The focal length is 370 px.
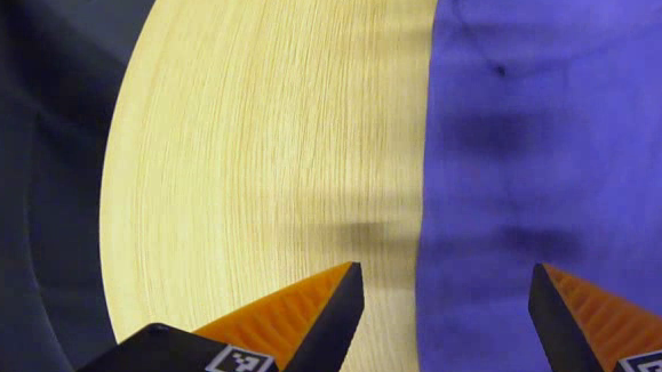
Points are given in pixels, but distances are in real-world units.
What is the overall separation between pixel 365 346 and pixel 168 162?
0.248 m

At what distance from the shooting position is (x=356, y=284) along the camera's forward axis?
15.1 centimetres

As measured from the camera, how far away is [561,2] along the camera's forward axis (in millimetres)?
219

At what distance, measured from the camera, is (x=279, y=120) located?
0.295 meters

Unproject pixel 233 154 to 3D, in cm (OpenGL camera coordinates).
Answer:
(-8.4, 2.7, -30.6)

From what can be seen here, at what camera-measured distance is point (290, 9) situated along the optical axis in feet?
1.052

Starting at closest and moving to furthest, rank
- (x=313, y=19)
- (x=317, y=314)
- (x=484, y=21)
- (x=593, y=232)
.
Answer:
(x=317, y=314)
(x=593, y=232)
(x=484, y=21)
(x=313, y=19)

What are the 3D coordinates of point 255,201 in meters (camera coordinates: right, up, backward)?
(-0.061, -0.015, -0.289)

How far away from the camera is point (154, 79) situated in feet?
1.202

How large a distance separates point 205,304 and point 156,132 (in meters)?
0.191

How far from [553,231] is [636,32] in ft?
0.657

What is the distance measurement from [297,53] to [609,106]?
0.853ft

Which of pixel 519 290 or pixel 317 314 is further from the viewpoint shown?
pixel 519 290

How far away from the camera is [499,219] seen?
211 millimetres

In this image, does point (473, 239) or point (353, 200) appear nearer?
point (473, 239)

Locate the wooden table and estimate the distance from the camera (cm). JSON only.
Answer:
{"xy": [262, 111], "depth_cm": 30.4}

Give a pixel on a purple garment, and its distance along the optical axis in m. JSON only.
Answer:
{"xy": [627, 90], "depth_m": 0.189}

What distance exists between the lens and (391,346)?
9.09 inches

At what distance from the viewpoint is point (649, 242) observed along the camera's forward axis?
164mm
